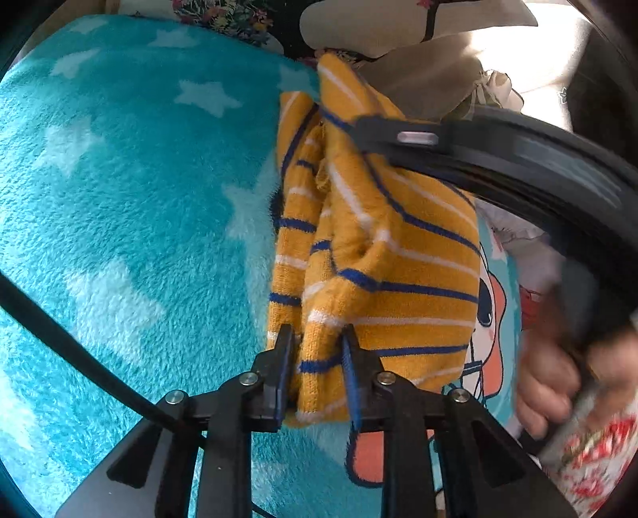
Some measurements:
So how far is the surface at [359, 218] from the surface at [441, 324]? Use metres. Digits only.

0.099

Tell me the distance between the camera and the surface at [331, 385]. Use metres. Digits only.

0.103

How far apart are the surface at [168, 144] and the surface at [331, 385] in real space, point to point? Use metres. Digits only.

0.170

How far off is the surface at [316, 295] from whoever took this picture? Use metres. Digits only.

0.111

